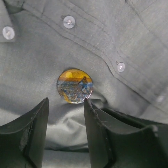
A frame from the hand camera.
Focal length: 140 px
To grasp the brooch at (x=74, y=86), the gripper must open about 45 millimeters.
